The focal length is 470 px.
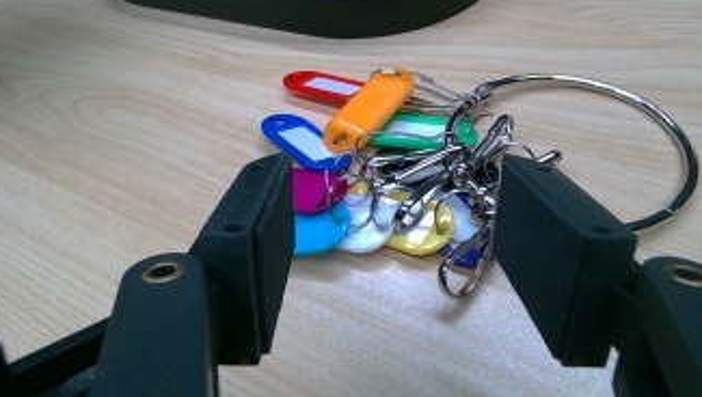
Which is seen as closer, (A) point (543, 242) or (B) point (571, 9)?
(A) point (543, 242)

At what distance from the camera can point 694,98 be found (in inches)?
7.17

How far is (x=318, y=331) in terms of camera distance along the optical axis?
0.14 metres

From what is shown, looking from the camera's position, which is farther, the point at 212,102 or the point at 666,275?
the point at 212,102

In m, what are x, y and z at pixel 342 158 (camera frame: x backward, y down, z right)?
(-0.182, -0.016, -0.003)

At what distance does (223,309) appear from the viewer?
0.08 meters

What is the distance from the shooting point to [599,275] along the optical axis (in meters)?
0.07

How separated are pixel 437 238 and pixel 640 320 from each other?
85 mm

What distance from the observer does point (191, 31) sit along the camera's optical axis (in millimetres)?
281

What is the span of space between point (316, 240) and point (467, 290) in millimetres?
49

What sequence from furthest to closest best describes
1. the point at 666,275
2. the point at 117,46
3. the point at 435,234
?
the point at 117,46, the point at 435,234, the point at 666,275

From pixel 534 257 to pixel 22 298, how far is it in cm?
17.3

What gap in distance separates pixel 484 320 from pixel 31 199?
19.1cm

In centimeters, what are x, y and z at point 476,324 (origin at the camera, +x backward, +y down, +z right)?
(-13.7, 3.6, 3.6)

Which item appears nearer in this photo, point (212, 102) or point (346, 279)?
point (346, 279)

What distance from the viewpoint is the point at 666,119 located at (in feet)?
0.57

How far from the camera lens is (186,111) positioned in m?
0.23

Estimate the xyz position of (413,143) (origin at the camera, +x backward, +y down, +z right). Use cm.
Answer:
(-17.9, -2.1, 2.4)

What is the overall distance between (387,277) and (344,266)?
1.5 centimetres

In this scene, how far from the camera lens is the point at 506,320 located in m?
0.14

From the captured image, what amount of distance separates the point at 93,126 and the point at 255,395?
0.547ft

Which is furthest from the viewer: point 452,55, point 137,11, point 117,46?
point 137,11

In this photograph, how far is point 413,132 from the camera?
0.18m
